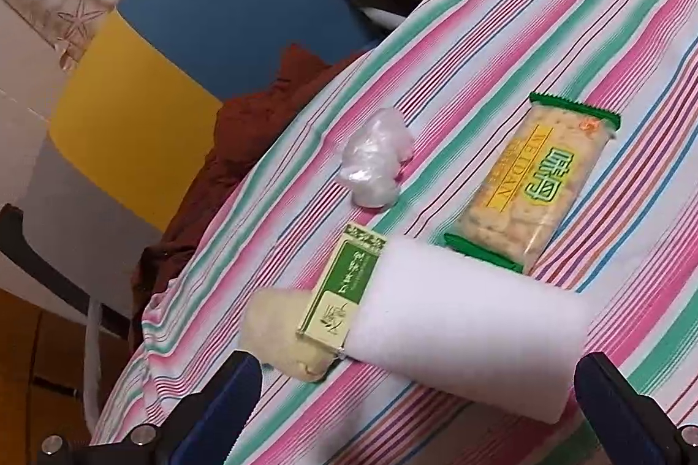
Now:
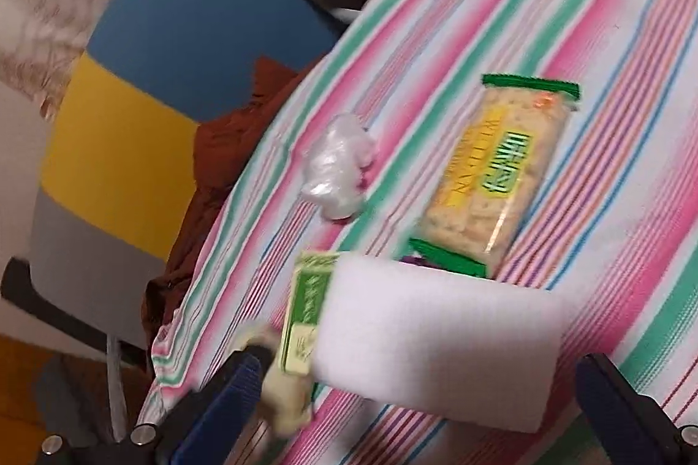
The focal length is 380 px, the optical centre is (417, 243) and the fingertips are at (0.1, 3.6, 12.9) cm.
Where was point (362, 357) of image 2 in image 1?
[398, 334]
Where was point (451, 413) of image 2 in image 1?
[478, 397]
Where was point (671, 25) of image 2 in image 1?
out of view
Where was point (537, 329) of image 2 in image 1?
[567, 325]
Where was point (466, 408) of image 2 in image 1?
[492, 393]
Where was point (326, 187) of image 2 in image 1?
[366, 175]
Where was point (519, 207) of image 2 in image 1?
[558, 217]
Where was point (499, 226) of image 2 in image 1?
[538, 231]
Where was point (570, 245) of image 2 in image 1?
[598, 257]
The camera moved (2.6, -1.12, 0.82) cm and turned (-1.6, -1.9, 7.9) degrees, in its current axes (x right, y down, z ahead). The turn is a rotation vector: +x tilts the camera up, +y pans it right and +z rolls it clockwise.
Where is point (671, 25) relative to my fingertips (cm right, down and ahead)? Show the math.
In image 1: out of view, so can't triangulate
Depth by eye ≈ 14.8 cm
Right of the camera ≈ 14.1 cm
Down from the camera ≈ -12.1 cm
From the fingertips = (right, down, depth) - fingertips = (14.1, -12.1, 14.8) - (0.1, 3.6, 12.9) = (14.0, -15.7, 1.9) cm
Between the fingers? no
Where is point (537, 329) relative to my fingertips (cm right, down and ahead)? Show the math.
In image 1: (567, 325)
Lens distortion: too large to triangulate
Depth by eye ≈ 13.7 cm
Right of the camera ≈ 4.6 cm
Down from the camera ≈ 3.3 cm
From the fingertips = (right, down, depth) - fingertips = (4.6, 3.3, 13.7) - (0.1, 3.6, 12.9) = (4.5, -0.3, 0.8) cm
Between the fingers? maybe
